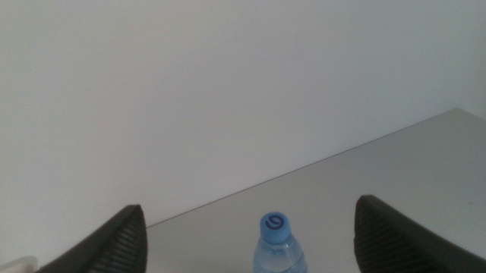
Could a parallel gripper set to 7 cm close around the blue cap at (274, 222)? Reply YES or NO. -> YES
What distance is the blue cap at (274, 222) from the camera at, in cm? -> 36 cm
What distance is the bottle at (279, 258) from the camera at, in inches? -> 15 in
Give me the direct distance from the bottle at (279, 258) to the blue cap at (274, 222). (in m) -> 0.04 m
